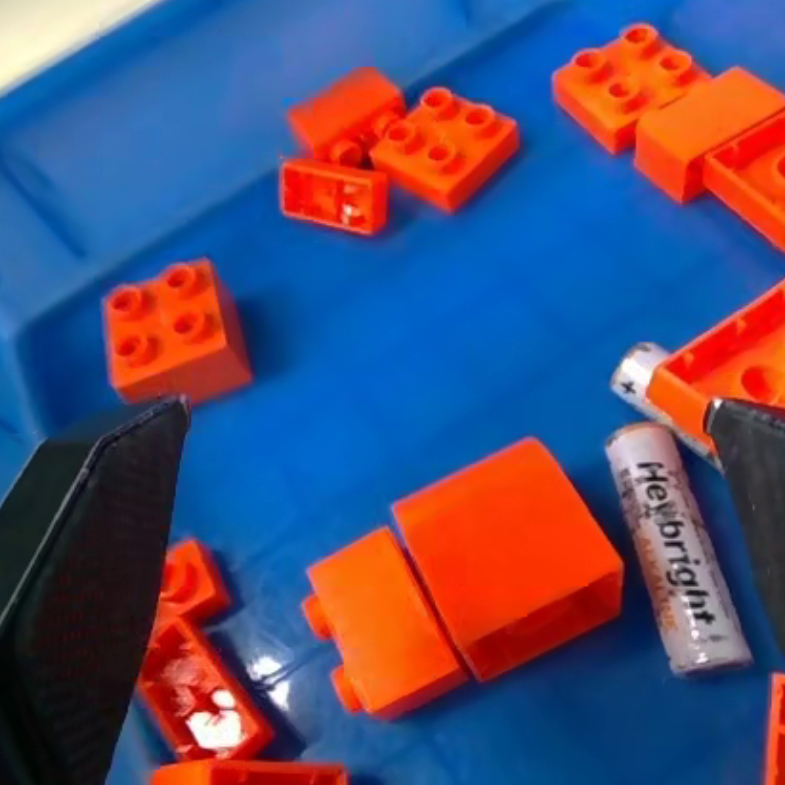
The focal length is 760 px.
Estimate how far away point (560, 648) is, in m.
0.15
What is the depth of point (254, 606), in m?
0.17
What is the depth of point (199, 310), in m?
0.19
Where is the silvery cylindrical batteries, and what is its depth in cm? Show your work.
Pixel: (671, 549)
Endpoints: (632, 426), (713, 669)
Size in the image = √((713 - 632)² + (669 - 426)²) = 256 px
Real size ≈ 4.8 cm
Distance = focal length × real size / size in the image = 760 × 4.8 / 256 = 14.2 cm
